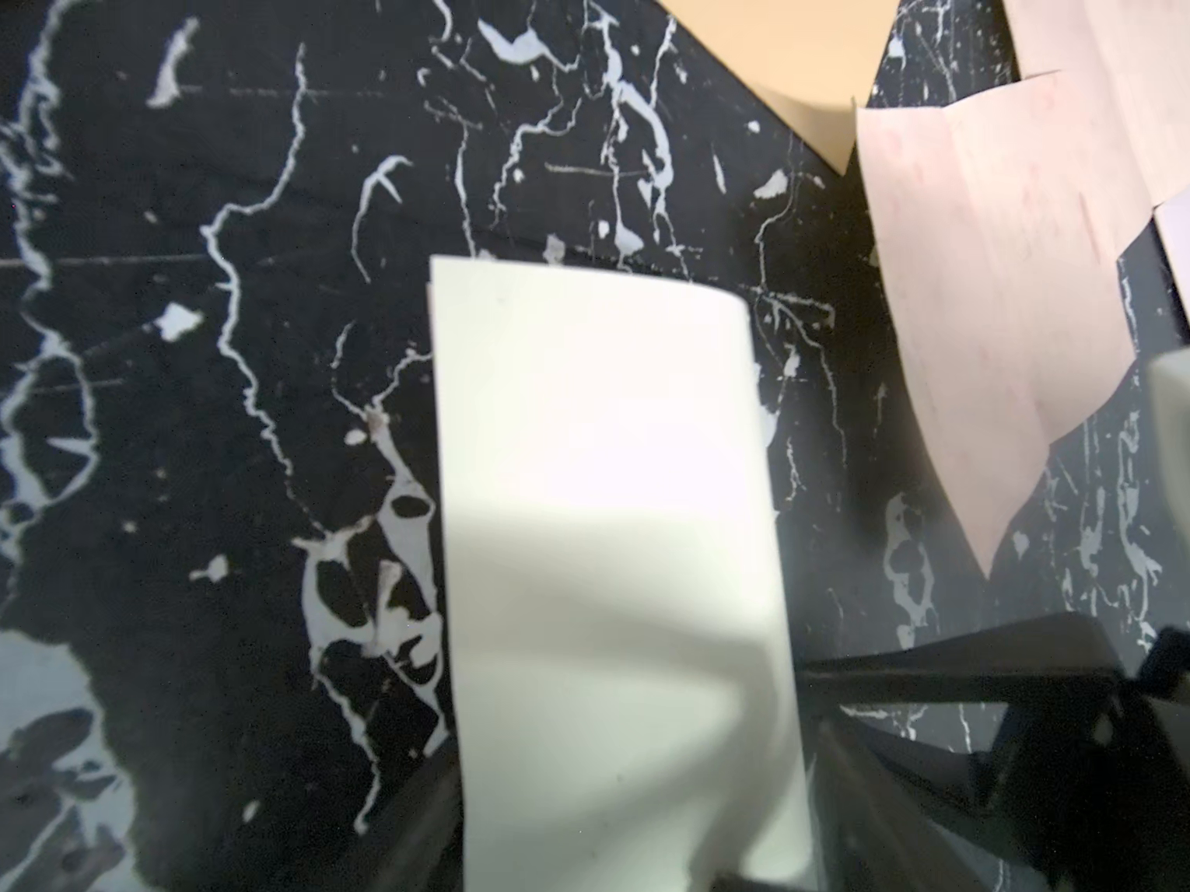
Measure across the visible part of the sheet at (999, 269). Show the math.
True size ≈ 14.7 cm
Opposite edges: (966, 100), (1040, 476)
Size in pixels = √((1040 − 966)² + (476 − 100)²) = 383 px
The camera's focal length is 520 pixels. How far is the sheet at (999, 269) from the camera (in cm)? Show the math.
Distance = focal length × true size / size in pixels = 520 × 14.7 / 383 = 20.0 cm
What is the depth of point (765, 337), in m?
0.158
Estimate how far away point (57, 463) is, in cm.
8.6
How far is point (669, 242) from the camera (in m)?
0.144
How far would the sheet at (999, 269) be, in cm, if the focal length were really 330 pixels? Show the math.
Distance = focal length × true size / size in pixels = 330 × 14.7 / 383 = 12.7 cm
